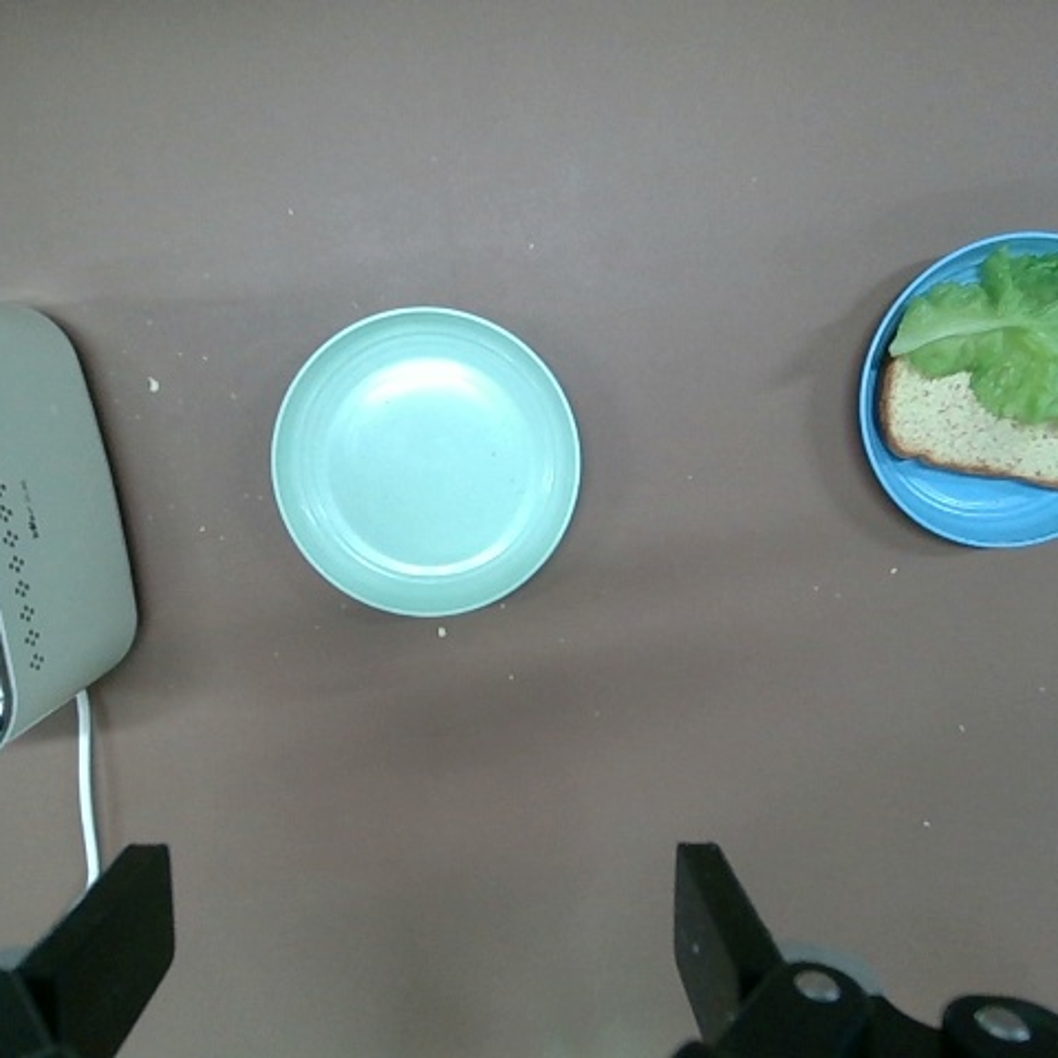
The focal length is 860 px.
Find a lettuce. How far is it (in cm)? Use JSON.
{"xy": [1054, 340], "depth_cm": 51.8}
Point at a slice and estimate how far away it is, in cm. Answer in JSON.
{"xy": [937, 424], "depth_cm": 54.5}
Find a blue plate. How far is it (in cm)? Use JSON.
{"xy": [986, 512], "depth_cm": 56.3}
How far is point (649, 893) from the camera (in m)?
0.623
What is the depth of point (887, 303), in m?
0.552
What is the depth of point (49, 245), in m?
0.547
